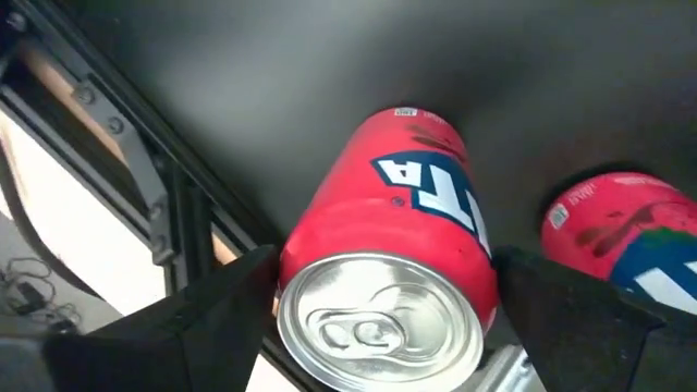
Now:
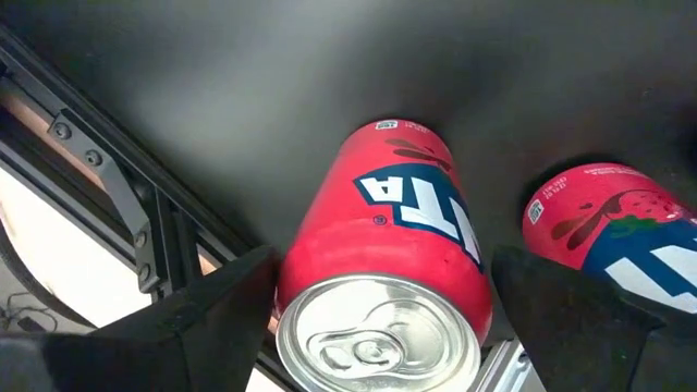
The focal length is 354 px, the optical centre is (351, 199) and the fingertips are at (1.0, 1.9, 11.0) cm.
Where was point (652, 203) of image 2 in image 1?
[685, 216]
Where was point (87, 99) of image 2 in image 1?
[113, 67]
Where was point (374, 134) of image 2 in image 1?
[392, 119]
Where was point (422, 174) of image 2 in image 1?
[439, 163]
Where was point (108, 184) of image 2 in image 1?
[127, 154]
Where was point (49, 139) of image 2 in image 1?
[72, 104]
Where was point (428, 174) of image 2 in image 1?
[445, 164]
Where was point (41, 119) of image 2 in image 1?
[66, 82]
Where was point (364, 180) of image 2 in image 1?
[381, 161]
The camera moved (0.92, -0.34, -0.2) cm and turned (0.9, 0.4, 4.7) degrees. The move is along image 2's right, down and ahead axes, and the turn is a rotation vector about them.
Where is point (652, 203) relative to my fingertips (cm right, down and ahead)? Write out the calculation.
Same point in image 1: (685, 216)
Lens distortion: small
With the camera's turn undone = (685, 216) rotated by (-0.9, -0.4, -4.7) degrees = (681, 194)
Disparity in x = 681 - 652 = 29 px
Pixels from centre = 681 - 351 = 330 px
Depth = (focal length · move right - pixels from centre · move ahead) / disparity = (354 · 0.92 - 330 · (-0.2)) / 29 = (325.68 - (-66)) / 29 = 391.68 / 29 = 13.5 cm
Right of the camera ≈ 11.7 cm
Down from the camera ≈ 0.1 cm
Offset = (right, down, depth) - fingertips = (11.7, 0.1, 13.5) - (1.0, 1.9, 11.0) = (10.7, -1.8, 2.5) cm
Is that point where the fingertips would close? no
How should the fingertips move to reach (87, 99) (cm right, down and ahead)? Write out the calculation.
Same point in image 1: (113, 67)
Lens distortion: small
With the camera's turn undone = (113, 67) rotated by (-0.9, -0.4, -4.7) degrees = (101, 93)
Disparity in x = 101 - 87 = 14 px
Pixels from centre = 101 - 351 = -250 px
Depth = (focal length · move right - pixels from centre · move ahead) / disparity = (354 · 0.92 - (-250) · (-0.2)) / 14 = (325.68 - 50) / 14 = 275.68 / 14 = 19.7 cm
Right of the camera ≈ -14.9 cm
Down from the camera ≈ -5.6 cm
Offset = (right, down, depth) - fingertips = (-14.9, -5.6, 19.7) - (1.0, 1.9, 11.0) = (-15.9, -7.5, 8.7) cm
Is that point where the fingertips would close? no
